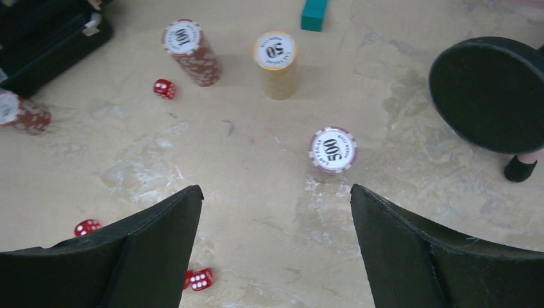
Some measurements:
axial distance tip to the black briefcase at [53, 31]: 0.265 metres
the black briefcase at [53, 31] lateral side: left
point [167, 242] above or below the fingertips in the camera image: below
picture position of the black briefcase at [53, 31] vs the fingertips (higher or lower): higher
